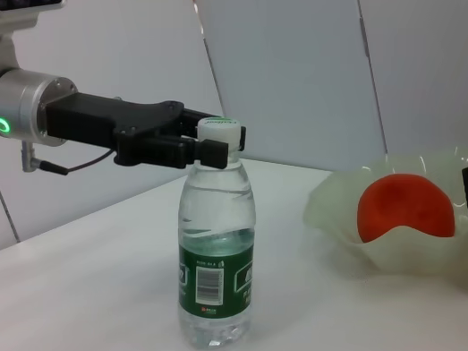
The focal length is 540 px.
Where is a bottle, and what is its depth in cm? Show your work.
Location: (216, 214)
Opposite edges: (217, 117), (217, 346)
Apparent size = 346 - 117 = 229 px
Actual size ≈ 18.3 cm
Depth = focal length · actual size / apparent size = 540 · 18.3 / 229 = 43.2 cm
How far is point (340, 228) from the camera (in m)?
0.529
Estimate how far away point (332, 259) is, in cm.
53.2
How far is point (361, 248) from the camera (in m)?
0.448
